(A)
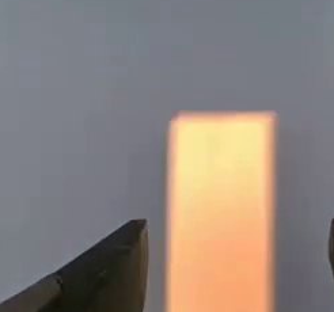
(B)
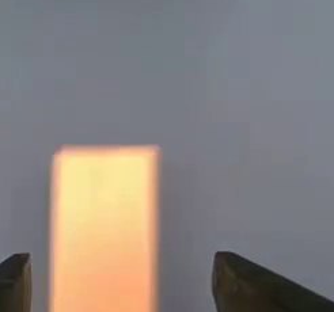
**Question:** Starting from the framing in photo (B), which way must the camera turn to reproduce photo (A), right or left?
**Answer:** left

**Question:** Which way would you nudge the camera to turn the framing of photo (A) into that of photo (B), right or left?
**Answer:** right

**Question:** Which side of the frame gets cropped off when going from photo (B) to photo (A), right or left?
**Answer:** right

